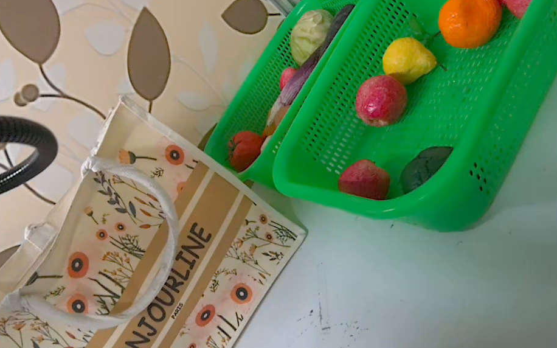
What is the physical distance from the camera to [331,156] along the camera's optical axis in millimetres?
560

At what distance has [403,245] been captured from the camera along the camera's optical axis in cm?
44.3

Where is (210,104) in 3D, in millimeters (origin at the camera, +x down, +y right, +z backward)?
(-128, -137, -797)

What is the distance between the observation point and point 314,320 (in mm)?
473

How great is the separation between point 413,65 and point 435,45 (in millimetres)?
62

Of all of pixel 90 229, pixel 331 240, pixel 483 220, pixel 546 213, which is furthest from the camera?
pixel 331 240

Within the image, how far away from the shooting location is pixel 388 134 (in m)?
0.55

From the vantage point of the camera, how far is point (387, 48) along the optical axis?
558 mm

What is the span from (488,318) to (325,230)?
22.9 cm

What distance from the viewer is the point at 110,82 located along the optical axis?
2.299 ft

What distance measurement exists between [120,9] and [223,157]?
31.1 centimetres

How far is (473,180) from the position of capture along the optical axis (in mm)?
364

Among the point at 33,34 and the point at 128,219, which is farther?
the point at 33,34

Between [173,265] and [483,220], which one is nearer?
[483,220]

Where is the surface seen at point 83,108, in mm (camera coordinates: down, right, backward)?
(-108, -344, -682)

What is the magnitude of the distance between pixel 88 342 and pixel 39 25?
1.606 ft

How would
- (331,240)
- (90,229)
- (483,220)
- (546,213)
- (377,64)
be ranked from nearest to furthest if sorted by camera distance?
(546,213)
(483,220)
(90,229)
(331,240)
(377,64)

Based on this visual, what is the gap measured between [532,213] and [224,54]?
59.3 centimetres

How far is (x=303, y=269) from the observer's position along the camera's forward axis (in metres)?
0.54

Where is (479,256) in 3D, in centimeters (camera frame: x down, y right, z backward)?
(6.7, 16.8, -37.8)

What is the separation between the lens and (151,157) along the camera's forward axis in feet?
1.67

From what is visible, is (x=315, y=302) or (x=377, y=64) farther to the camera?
(x=377, y=64)

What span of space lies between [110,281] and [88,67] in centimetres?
38.5
